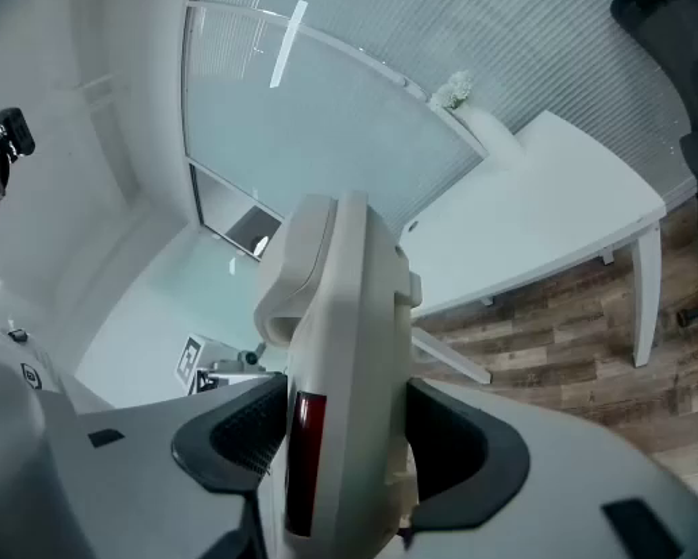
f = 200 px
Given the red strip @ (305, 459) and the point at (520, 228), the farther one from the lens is the point at (520, 228).
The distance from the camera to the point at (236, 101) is 75.8 cm.
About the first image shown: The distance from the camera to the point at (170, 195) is 154.9 cm.
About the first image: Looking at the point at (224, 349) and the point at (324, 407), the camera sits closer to the point at (324, 407).
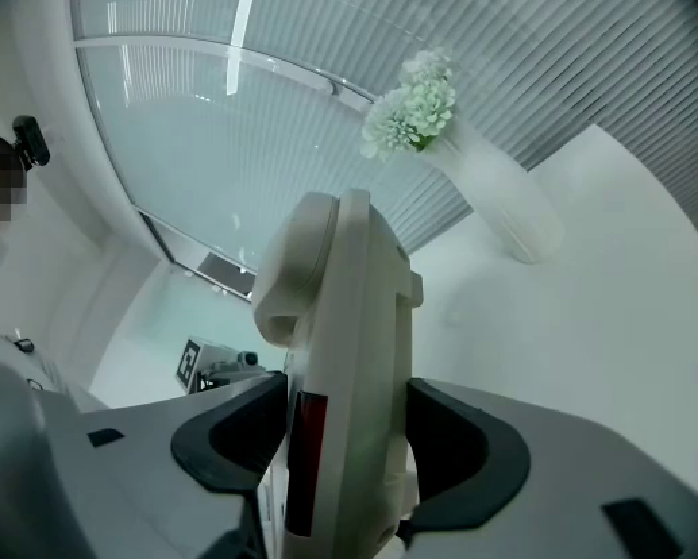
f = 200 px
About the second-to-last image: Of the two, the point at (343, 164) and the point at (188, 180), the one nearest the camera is the point at (343, 164).
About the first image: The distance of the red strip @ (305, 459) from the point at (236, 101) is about 132.3 cm.
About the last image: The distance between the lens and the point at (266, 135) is 45.8 cm.
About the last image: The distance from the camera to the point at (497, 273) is 28.5 cm.
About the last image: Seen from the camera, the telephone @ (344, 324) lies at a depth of 7.9 cm.
